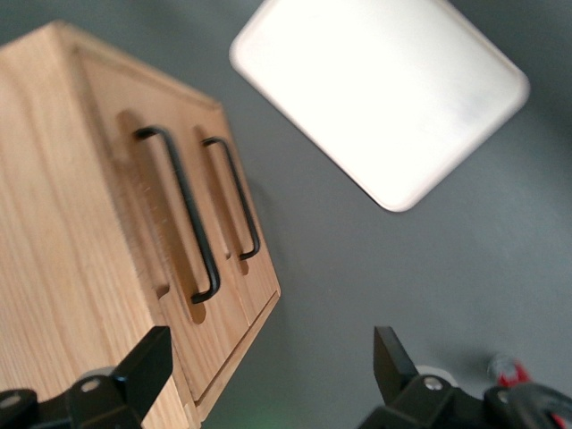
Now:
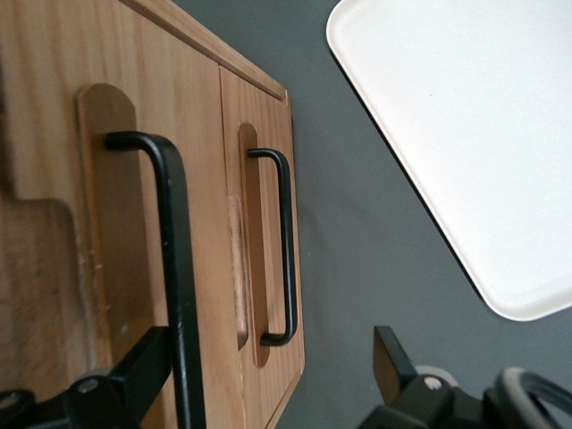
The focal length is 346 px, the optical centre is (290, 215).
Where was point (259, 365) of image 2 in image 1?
[243, 273]
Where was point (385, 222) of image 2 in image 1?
[306, 174]
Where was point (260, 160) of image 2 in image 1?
[211, 148]
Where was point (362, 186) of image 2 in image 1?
[285, 154]
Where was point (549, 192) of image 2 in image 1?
[396, 127]
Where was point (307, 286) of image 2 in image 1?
[268, 234]
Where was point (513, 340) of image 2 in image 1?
[405, 227]
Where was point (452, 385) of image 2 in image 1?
on the gripper
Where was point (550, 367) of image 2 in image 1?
[430, 236]
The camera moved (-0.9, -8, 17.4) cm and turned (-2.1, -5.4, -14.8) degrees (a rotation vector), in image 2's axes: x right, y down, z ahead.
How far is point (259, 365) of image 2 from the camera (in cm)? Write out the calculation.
In image 1: (243, 273)
Lens distortion: small
Without the rotation = (243, 273) rotated by (2.1, 5.4, 14.8) degrees = (264, 250)
Parallax in y = 250 − 365 = -115 px
Pixels from centre = 250 − 215 = 35 px
Depth = (focal length × move down − pixels from centre × move ahead) ÷ parallax = (346 × (-8) − 35 × 17.4) ÷ (-115) = (-2768 − 609) ÷ (-115) = -3377 ÷ (-115) = 29.4 cm
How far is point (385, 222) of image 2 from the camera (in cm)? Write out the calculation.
In image 1: (306, 174)
Lens distortion: small
Without the rotation = (306, 174) rotated by (2.1, 5.4, 14.8) degrees = (351, 170)
Parallax in y = 170 − 222 = -52 px
Pixels from centre = 170 − 215 = -45 px
Depth = (focal length × move down − pixels from centre × move ahead) ÷ parallax = (346 × (-8) − (-45) × 17.4) ÷ (-52) = (-2768 − (-783)) ÷ (-52) = -1985 ÷ (-52) = 38.2 cm
